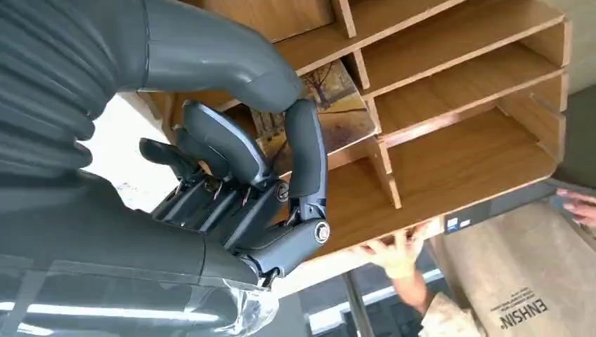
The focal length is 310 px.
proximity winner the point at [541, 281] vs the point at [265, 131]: the point at [265, 131]
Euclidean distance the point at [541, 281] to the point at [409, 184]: 635 mm
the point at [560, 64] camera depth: 154 mm
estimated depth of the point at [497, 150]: 207 mm
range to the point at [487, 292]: 666 mm
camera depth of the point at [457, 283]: 719 mm
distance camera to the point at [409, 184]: 220 mm
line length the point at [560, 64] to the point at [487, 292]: 669 mm
